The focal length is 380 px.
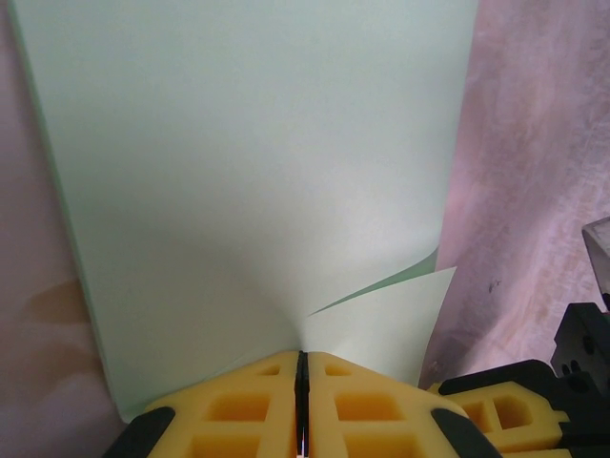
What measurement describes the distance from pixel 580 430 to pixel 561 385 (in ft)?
0.049

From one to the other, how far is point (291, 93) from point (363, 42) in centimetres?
2.4

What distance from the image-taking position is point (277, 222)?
3.05 inches

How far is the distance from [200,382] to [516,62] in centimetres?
14.8

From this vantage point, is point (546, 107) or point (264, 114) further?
point (546, 107)

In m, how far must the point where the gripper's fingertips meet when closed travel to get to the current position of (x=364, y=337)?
0.025

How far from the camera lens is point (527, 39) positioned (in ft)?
0.449

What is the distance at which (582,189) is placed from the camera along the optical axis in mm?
249

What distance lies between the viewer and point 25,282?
0.051 metres

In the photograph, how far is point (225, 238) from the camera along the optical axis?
0.228 ft

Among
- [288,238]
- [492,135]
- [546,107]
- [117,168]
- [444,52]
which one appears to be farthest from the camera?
[546,107]

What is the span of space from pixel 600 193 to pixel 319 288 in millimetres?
311

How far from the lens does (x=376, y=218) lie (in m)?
0.101

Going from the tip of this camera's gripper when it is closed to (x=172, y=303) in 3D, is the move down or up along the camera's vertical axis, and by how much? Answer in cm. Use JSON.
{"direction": "up", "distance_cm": 2.2}

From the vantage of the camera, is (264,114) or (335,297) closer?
(264,114)

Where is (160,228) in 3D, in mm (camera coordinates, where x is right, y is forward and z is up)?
(-22, 61, 1)

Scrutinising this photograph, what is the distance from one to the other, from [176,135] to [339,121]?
3.8 cm

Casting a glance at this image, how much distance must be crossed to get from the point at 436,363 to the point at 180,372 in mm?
119

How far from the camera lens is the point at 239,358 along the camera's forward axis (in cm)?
8.0

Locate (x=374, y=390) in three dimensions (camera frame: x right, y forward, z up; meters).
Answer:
(0.014, 0.071, -0.030)

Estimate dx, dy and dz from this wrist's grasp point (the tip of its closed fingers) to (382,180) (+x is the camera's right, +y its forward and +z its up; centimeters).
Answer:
(2.1, 0.5, 4.8)

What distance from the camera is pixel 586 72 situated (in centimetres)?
19.3

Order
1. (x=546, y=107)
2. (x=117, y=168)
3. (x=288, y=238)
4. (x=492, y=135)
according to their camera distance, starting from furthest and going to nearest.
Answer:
(x=546, y=107), (x=492, y=135), (x=288, y=238), (x=117, y=168)

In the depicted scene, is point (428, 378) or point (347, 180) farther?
point (428, 378)

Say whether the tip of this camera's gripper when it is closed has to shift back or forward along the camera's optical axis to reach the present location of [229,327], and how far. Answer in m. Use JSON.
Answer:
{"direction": "back", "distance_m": 0.018}

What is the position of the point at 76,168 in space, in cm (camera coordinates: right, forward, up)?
(-3.0, 5.1, 0.9)

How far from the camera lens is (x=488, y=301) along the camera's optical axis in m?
0.180
